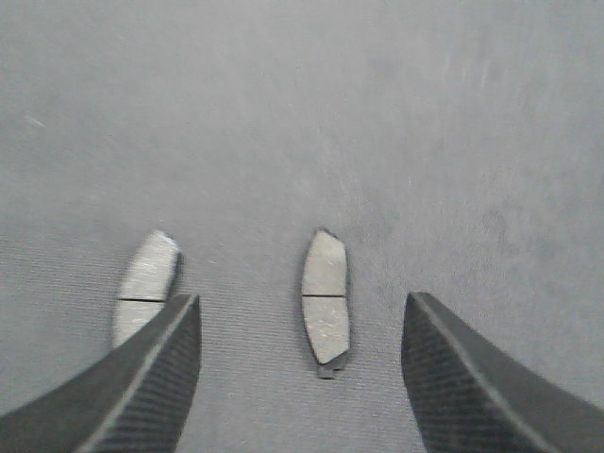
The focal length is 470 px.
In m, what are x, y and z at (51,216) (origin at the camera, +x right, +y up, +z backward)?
(-0.207, -0.004, -0.390)

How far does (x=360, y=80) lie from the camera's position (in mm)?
468

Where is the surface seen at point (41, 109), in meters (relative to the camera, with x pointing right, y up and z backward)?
(-0.244, 0.097, -0.444)

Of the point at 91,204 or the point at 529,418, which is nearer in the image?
the point at 529,418

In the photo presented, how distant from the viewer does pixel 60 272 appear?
1.207 feet

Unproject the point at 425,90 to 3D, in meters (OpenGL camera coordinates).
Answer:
(0.124, 0.121, -0.463)

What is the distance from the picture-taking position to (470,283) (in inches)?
14.50

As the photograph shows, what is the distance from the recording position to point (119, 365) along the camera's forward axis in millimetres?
86

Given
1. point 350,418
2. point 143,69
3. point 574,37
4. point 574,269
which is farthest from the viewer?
point 574,37

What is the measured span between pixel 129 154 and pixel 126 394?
1.233ft

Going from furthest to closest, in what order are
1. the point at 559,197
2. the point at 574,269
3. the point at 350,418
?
the point at 559,197, the point at 574,269, the point at 350,418

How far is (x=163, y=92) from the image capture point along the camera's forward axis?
45.6 centimetres

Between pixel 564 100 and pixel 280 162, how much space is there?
0.287 metres

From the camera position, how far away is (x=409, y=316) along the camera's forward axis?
0.119 m

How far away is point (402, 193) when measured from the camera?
0.406 m

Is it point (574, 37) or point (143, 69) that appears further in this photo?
point (574, 37)

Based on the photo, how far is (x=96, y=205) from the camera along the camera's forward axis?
396mm

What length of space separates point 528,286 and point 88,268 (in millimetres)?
347

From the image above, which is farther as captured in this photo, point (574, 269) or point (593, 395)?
point (574, 269)

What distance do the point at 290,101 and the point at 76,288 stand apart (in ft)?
0.820

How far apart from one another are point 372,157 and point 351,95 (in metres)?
0.074

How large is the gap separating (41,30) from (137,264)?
29.8cm

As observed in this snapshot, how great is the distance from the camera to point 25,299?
0.358 metres
